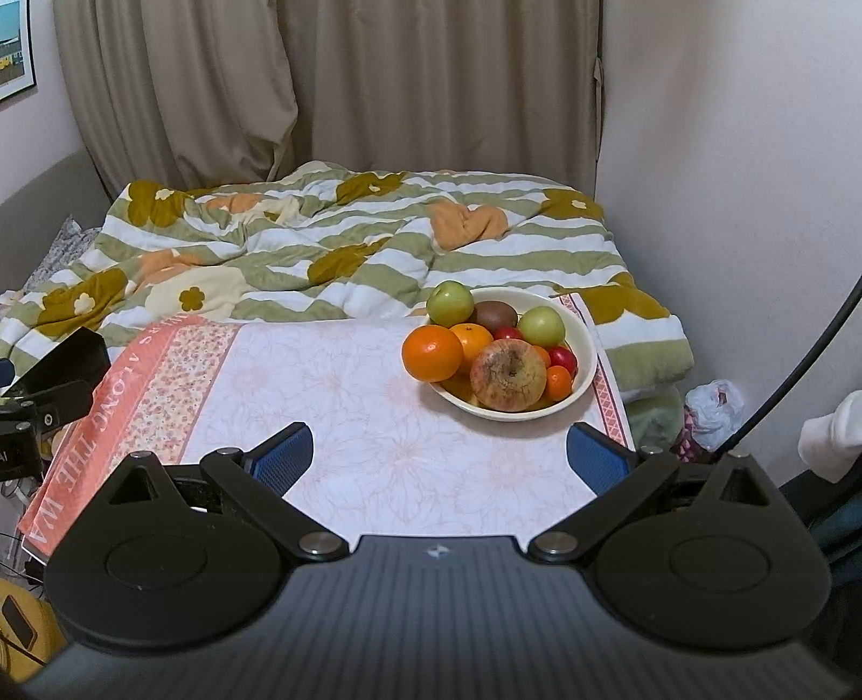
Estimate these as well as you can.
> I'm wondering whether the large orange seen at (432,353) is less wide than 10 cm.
yes
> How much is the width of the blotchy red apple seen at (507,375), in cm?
7.0
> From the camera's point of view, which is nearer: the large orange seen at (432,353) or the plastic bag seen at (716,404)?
large orange
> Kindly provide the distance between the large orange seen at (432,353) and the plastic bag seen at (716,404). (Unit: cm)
67.8
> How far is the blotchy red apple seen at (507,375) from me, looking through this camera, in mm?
354
